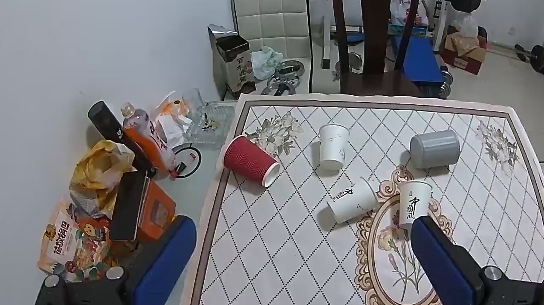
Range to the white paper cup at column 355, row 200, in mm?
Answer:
482
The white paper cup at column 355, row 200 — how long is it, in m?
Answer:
0.088
